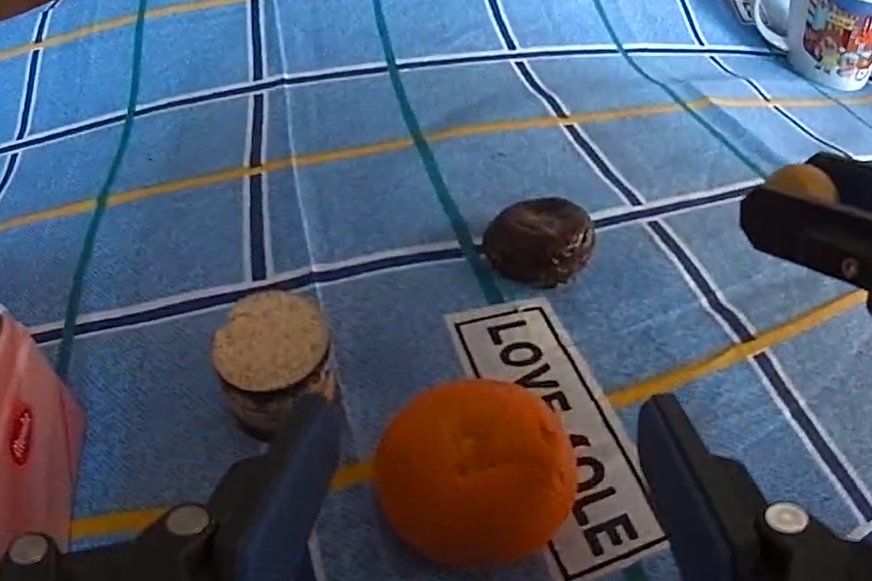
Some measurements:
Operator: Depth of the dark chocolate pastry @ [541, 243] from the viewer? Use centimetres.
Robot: 19.1cm or so.
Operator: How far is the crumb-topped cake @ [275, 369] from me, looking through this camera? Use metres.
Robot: Estimated at 0.140m.
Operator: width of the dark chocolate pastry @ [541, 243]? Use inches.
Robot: Probably around 1.4in.
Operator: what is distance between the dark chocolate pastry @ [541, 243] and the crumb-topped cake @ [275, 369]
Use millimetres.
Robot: approx 95mm
